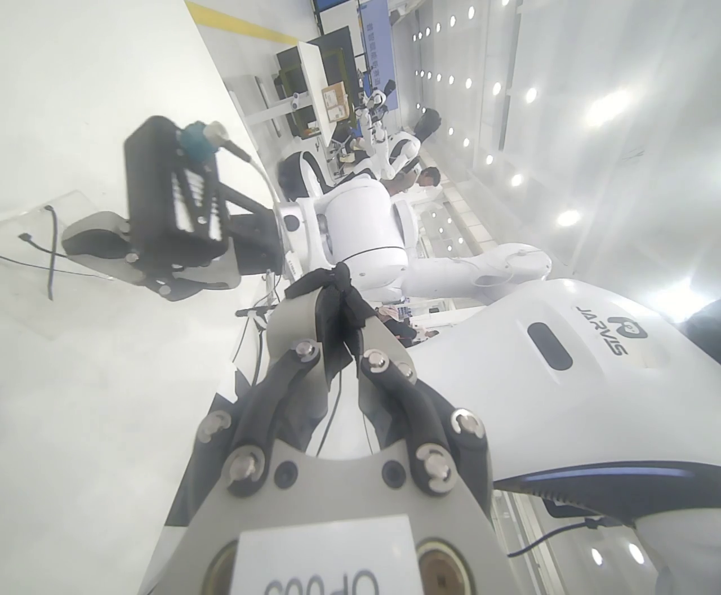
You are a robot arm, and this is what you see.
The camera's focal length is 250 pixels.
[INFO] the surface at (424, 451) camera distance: 0.06 metres
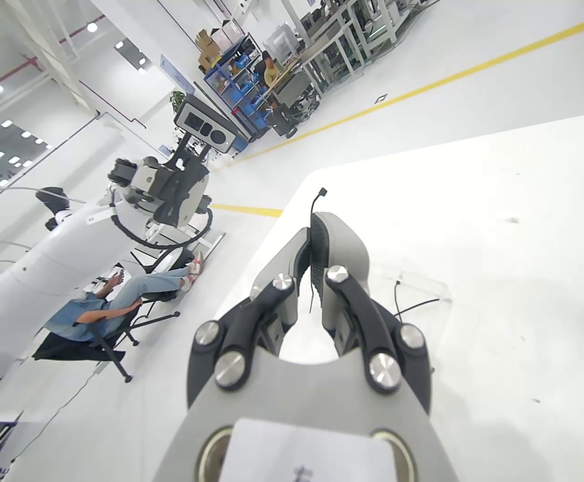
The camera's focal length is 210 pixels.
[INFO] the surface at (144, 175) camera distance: 0.17 metres
